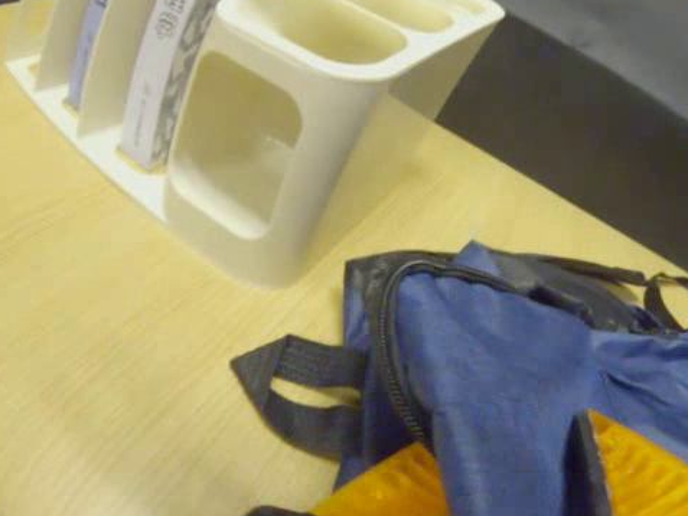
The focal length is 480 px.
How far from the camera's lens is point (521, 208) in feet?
1.579

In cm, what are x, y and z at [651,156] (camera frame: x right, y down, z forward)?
(35.8, -14.4, 46.8)

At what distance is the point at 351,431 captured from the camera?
19.5 centimetres

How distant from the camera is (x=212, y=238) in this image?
0.893 feet

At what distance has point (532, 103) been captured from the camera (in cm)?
51.8

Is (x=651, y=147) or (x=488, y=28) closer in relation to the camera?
(x=488, y=28)

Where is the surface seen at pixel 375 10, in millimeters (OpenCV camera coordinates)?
(7, -194, 295)

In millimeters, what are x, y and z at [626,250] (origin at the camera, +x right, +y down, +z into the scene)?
(343, -12, 505)

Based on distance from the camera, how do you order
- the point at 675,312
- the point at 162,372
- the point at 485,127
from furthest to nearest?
the point at 485,127, the point at 675,312, the point at 162,372

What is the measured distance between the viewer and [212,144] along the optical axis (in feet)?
0.871

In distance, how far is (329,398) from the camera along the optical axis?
21.8 centimetres

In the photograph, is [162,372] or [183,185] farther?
[183,185]

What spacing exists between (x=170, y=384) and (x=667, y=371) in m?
0.273

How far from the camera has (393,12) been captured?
11.50 inches

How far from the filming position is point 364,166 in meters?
0.275

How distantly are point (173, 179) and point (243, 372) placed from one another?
135mm

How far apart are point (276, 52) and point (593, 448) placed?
0.700 ft

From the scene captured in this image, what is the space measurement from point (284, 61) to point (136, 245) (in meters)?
0.144

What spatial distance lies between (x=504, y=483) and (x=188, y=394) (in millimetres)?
153

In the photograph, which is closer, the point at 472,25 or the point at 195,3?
the point at 195,3

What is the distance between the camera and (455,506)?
89mm

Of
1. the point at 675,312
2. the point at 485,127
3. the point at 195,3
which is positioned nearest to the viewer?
the point at 195,3

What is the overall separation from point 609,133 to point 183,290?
500 mm
